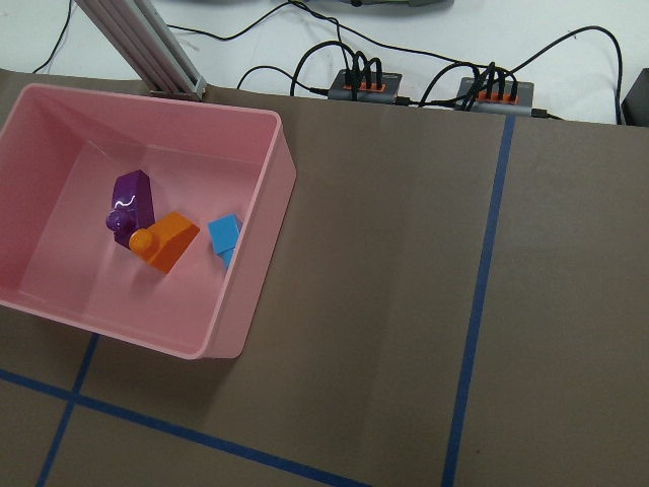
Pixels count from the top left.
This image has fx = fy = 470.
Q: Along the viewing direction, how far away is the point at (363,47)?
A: approximately 71.2 centimetres
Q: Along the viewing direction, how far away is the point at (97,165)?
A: approximately 60.1 centimetres
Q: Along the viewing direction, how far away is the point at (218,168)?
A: approximately 56.2 centimetres
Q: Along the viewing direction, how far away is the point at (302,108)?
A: approximately 56.8 centimetres
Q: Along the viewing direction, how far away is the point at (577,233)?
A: approximately 45.5 centimetres
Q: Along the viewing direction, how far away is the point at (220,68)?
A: approximately 75.8 centimetres
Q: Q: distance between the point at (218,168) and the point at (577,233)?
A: approximately 39.6 centimetres
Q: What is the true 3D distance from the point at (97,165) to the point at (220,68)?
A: approximately 27.1 centimetres
